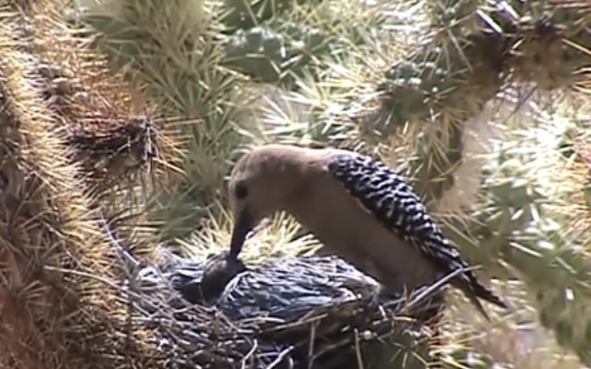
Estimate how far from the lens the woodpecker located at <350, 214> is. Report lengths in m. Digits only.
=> 1.084
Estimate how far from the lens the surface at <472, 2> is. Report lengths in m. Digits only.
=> 1.081
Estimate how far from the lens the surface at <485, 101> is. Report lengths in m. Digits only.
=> 1.104
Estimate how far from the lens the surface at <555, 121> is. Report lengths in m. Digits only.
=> 1.113
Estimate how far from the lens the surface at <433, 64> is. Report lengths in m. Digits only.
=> 1.115
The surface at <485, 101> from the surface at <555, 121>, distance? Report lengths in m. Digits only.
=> 0.047
